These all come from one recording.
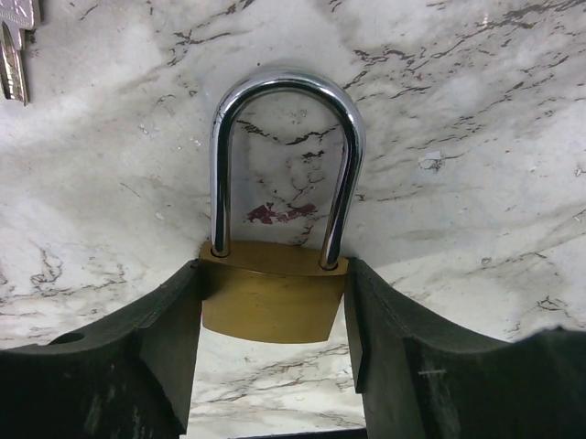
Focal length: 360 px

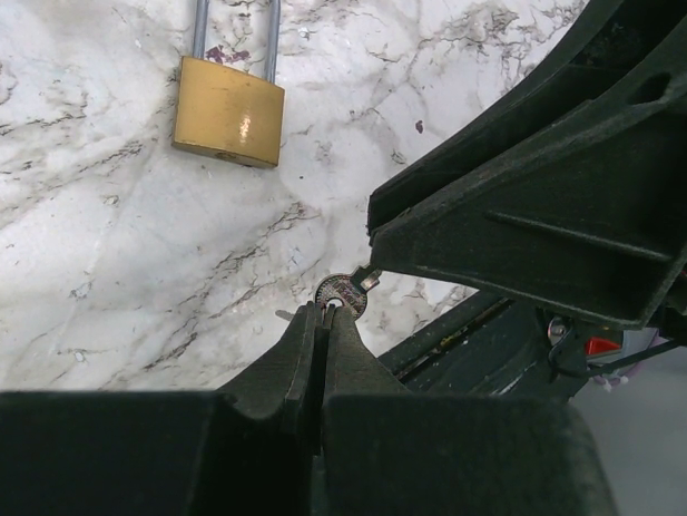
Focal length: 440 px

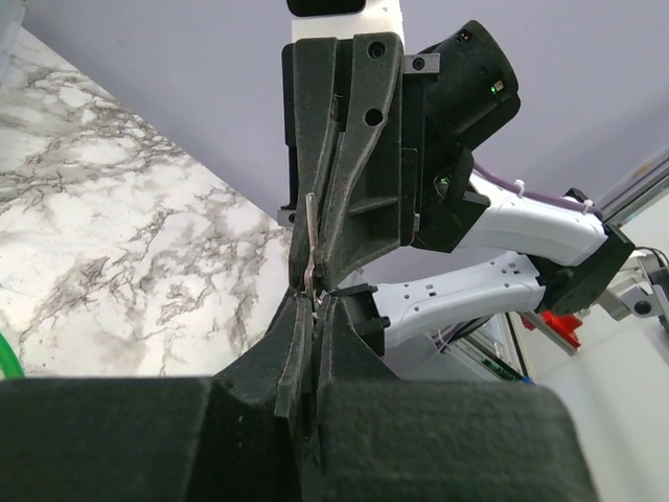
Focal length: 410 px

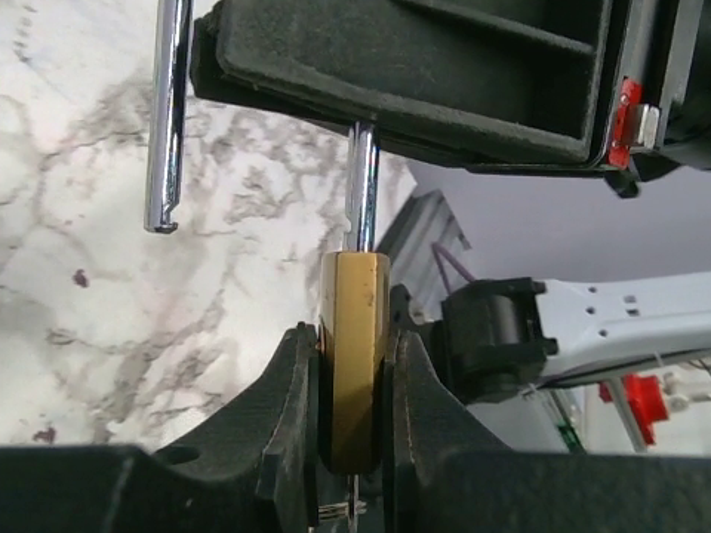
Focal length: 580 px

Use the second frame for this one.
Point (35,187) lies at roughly 19.5 cm from the camera.
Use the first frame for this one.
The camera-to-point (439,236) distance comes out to 13.7 cm.
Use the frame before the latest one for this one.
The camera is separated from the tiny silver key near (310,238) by 14.9 cm.
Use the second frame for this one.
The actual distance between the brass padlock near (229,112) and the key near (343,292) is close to 13.1 cm.
